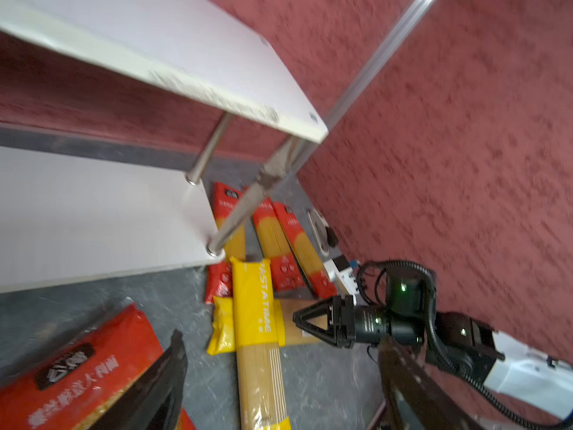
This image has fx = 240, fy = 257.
### hmm, the long yellow cellophane spaghetti pack near [260, 373]... left of my hand or right?
Left.

### what is distance of the long yellow cellophane spaghetti pack near [260, 373] to the camera
Use cm.
39.3 centimetres.

### How far above or below the gripper's pointing line is the long yellow cellophane spaghetti pack near [260, 373] in the wrist camera image (cm)?
Down: 30.6 centimetres.

